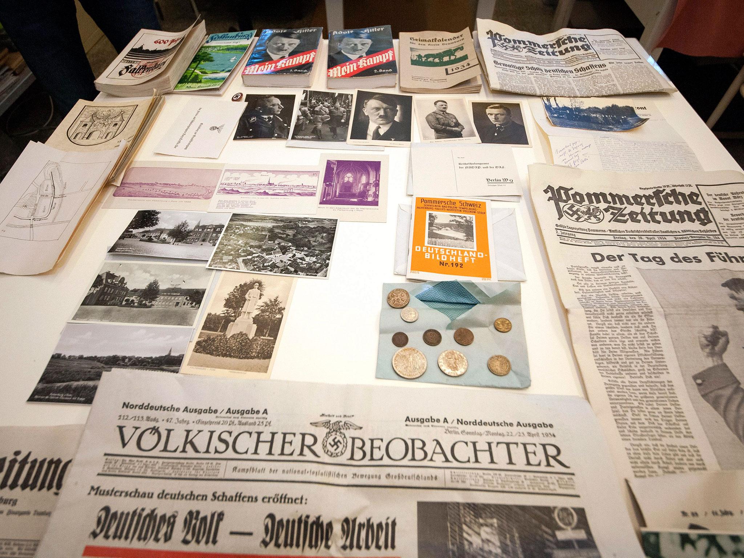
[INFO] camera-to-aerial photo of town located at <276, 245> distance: 49.0 cm.
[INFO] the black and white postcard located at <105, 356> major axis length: 16.2 cm.
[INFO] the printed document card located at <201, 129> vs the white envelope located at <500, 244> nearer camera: The white envelope.
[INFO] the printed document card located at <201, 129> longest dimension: 13.4 cm.
